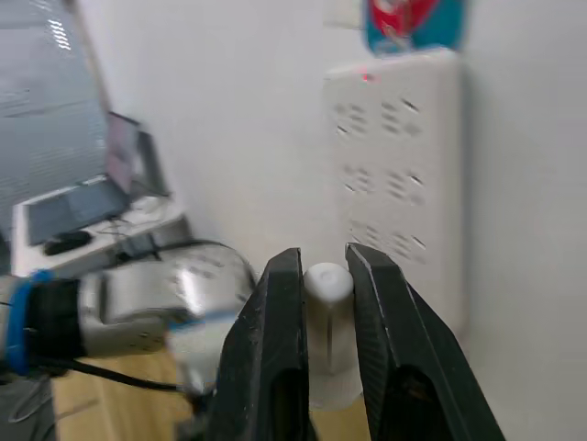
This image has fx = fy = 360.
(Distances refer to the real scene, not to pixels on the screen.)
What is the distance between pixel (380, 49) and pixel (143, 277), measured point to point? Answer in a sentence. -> That's roughly 22.3 cm.
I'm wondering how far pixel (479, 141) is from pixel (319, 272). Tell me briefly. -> Around 15.3 cm.
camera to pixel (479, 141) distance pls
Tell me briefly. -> About 19.4 cm.
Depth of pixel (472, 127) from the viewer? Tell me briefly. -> Close to 19.2 cm.
